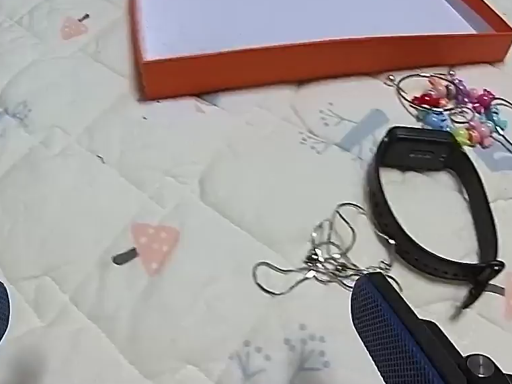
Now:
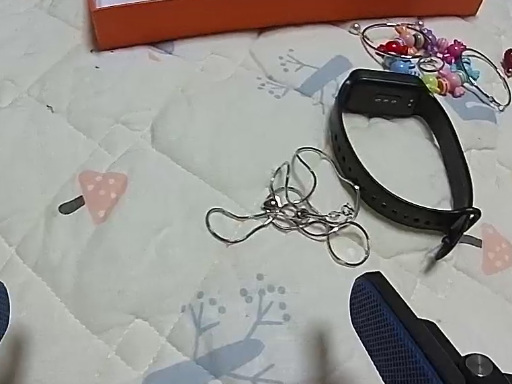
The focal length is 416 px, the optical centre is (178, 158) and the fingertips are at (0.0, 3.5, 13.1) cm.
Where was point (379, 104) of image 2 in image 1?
[413, 159]
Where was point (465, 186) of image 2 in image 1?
[491, 238]
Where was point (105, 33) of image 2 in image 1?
[153, 85]
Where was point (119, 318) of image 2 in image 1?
[171, 364]
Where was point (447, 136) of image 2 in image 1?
[475, 189]
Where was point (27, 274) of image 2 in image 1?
[83, 322]
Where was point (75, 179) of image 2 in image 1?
[128, 231]
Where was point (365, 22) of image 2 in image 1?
[400, 73]
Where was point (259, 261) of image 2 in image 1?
[302, 312]
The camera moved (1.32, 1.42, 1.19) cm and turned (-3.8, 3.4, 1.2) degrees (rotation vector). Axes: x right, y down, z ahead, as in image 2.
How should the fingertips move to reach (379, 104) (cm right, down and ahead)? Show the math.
Same point in image 1: (413, 159)
Lens distortion: too large to triangulate
Depth by eye ≈ 22.4 cm
Right of the camera ≈ 11.9 cm
Down from the camera ≈ -3.2 cm
Offset = (right, down, depth) − fingertips = (11.9, -3.2, 22.4) − (0.0, 3.5, 13.1) = (11.9, -6.7, 9.3) cm
Between the fingers? no
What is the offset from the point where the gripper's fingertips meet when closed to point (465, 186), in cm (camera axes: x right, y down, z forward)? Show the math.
Same point in image 1: (491, 238)
Lens distortion: too large to triangulate
Depth by eye ≈ 18.6 cm
Right of the camera ≈ 15.6 cm
Down from the camera ≈ 1.5 cm
Offset = (right, down, depth) − fingertips = (15.6, 1.5, 18.6) − (0.0, 3.5, 13.1) = (15.6, -2.0, 5.5) cm
Between the fingers? no
